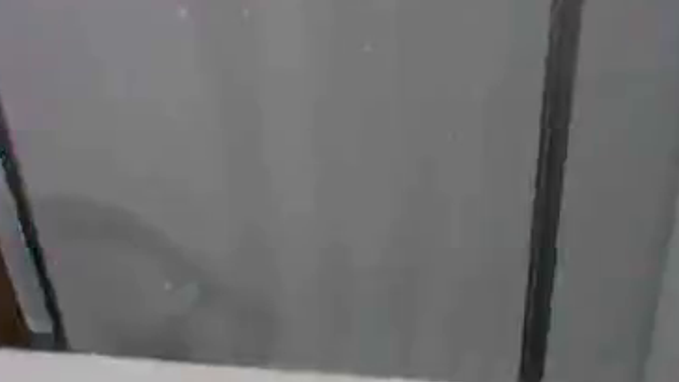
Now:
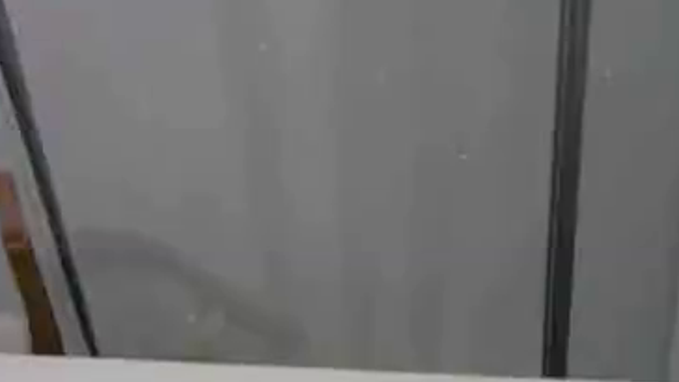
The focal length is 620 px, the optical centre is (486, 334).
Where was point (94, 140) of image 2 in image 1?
[59, 103]
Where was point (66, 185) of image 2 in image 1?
[29, 149]
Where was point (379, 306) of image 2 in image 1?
[356, 287]
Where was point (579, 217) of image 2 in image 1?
[563, 204]
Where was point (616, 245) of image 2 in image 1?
[600, 234]
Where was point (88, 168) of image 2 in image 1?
[53, 132]
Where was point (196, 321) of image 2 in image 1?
[166, 296]
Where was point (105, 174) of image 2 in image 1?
[71, 139]
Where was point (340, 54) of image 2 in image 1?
[322, 24]
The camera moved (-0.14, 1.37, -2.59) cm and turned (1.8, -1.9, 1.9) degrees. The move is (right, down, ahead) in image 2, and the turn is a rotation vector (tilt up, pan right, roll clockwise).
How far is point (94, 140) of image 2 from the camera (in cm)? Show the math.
In image 1: (59, 103)
Lens distortion: too large to triangulate
Depth ≈ 142.3 cm
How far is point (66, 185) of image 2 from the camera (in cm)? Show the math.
In image 1: (29, 149)
Lens distortion: too large to triangulate
Depth ≈ 147.2 cm
